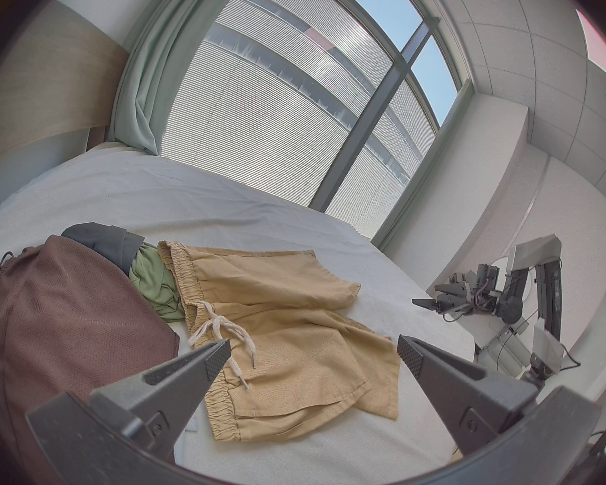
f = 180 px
the surface at x=260, y=385 camera depth:
0.19 meters
the surface at x=399, y=221 camera depth:
1.98 meters
the surface at x=412, y=271 camera depth:
1.85 meters
the surface at x=412, y=273 camera depth:
1.84 meters
the surface at x=381, y=148 camera depth:
1.50 meters
the surface at x=337, y=232 camera depth:
1.19 meters
camera depth of the surface at x=334, y=126:
1.30 meters
direct distance the surface at x=260, y=385–the surface at x=334, y=126:
1.61 meters
